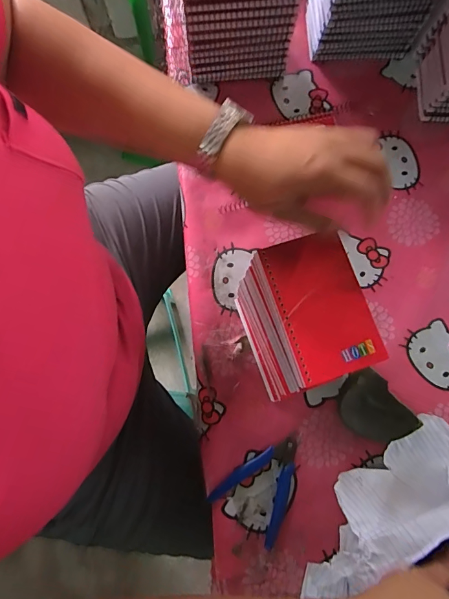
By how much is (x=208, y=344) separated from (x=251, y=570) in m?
0.249

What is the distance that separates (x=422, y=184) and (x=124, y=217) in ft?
1.324

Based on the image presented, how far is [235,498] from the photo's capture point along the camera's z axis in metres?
0.424

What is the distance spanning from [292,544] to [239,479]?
0.091 metres

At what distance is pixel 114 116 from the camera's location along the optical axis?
30.4 centimetres

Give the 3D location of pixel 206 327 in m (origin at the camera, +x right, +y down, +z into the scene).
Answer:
(-0.022, 0.035, 0.460)

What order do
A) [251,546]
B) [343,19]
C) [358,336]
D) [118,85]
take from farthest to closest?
[343,19] → [251,546] → [358,336] → [118,85]

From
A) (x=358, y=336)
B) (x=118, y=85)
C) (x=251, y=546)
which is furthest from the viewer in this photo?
(x=251, y=546)

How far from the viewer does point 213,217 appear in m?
0.486

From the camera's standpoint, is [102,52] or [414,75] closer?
[102,52]

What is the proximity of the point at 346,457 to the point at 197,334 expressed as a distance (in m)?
0.226

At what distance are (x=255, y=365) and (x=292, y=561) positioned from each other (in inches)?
8.55

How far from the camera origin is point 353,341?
33.6 centimetres

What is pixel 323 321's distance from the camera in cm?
33.9

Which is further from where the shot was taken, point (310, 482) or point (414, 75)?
point (414, 75)

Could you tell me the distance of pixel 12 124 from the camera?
229mm

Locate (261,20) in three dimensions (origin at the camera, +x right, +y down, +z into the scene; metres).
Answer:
(0.043, -0.324, 0.434)

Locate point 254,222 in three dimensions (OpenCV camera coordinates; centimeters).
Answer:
(3.9, -9.9, 48.1)

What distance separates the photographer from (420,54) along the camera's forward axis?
1.710 feet

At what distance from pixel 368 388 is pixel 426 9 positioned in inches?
18.56

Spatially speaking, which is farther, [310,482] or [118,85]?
[310,482]

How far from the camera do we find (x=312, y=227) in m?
0.302

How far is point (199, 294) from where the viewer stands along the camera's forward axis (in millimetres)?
471
